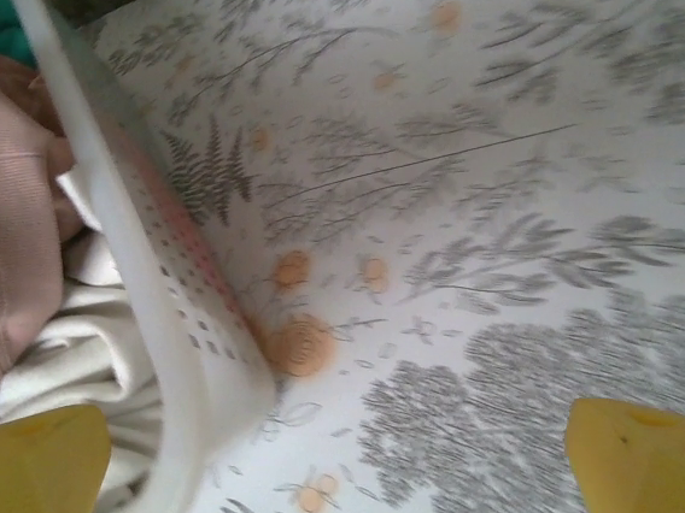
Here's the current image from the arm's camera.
true distance the basket wall @ (173, 305) to point (451, 271): 0.118 m
camera range to the basket wall @ (173, 305): 0.137 m
which farther point (672, 494) vs point (5, 324): point (5, 324)
range to point (632, 305): 0.172 m
line length point (5, 324) to point (668, 133): 0.246 m
